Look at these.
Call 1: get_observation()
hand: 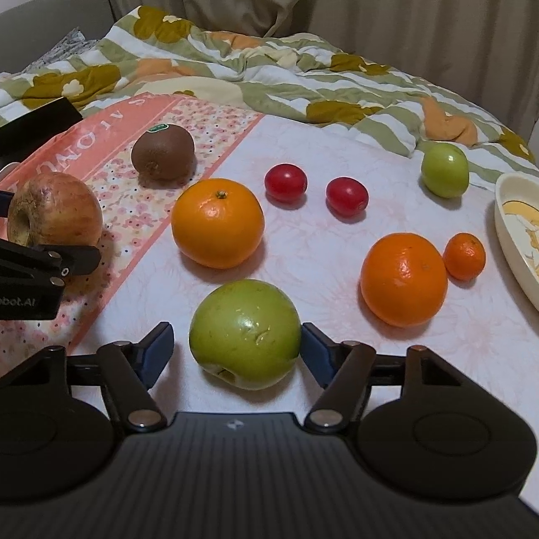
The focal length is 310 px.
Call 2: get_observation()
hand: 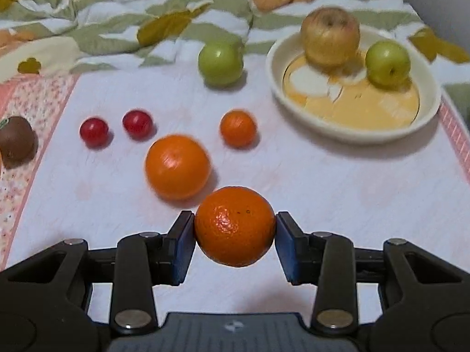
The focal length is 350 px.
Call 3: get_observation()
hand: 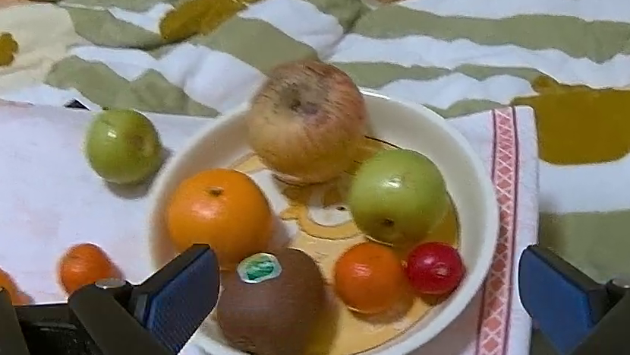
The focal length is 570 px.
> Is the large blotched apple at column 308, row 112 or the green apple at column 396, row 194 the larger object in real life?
large blotched apple
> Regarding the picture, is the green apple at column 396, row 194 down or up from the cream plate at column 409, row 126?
down
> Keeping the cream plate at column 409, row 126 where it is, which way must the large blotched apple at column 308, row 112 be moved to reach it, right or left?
right
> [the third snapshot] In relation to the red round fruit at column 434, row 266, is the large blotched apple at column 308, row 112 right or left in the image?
left
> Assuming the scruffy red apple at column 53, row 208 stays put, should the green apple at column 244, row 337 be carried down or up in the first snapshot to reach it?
up
